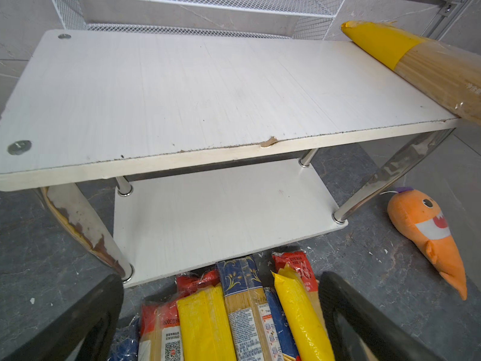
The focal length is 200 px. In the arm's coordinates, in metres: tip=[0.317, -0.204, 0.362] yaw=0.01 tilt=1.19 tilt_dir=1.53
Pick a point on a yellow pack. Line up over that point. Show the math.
Yellow pack: at (205, 326)
Where the gripper would land: (194, 340)
Gap right in the picture ≈ 0.015 m
Gap up in the picture ≈ 0.016 m
Picture right, in the arm's axes = (cos(yaw), sin(yaw)) = (cos(0.01), sin(0.01)) = (1.000, 0.010)
Picture up, in the arm's axes = (-sin(yaw), cos(yaw)) = (-0.010, 1.000)
Move = gap right × picture right + gap up × picture up = 0.015 × (1.000, 0.010) + 0.016 × (-0.010, 1.000) = (0.015, 0.016) m
Goal = tip + move = (0.317, -0.204) + (0.015, 0.016) = (0.332, -0.188) m
Length of the move = √(0.015² + 0.016²) = 0.022 m
Lined up already (within 0.02 m)? 0.022 ≥ 0.02, so no
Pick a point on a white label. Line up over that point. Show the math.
White label: at (263, 307)
Where the gripper would land: (194, 340)
Gap right in the picture ≈ 0.112 m
Gap up in the picture ≈ 0.041 m
Picture right, in the arm's axes = (cos(yaw), sin(yaw)) = (cos(0.01), sin(0.01)) = (1.000, 0.010)
Picture up, in the arm's axes = (-sin(yaw), cos(yaw)) = (-0.010, 1.000)
Move = gap right × picture right + gap up × picture up = 0.112 × (1.000, 0.010) + 0.041 × (-0.010, 1.000) = (0.112, 0.042) m
Goal = tip + move = (0.317, -0.204) + (0.112, 0.042) = (0.429, -0.162) m
Length of the move = √(0.112² + 0.042²) = 0.120 m
Lined up already (within 0.02 m)? 0.120 ≥ 0.02, so no
